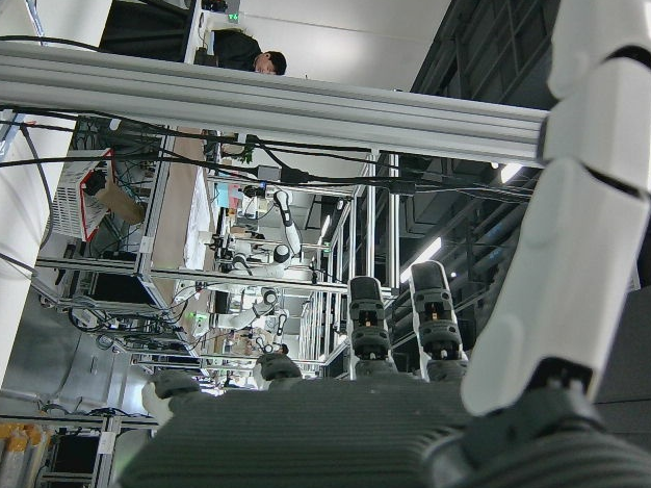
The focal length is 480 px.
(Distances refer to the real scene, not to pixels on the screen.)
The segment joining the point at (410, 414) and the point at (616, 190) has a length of 70 millimeters.
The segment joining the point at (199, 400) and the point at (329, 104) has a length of 436 millimeters.
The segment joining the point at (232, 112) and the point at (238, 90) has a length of 27 millimeters.
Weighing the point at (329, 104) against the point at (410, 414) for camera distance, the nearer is the point at (410, 414).
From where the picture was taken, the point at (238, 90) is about 501 millimeters away.
